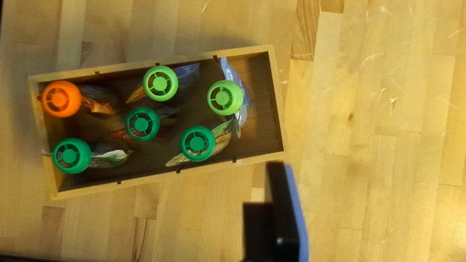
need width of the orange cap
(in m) ~0.03 m
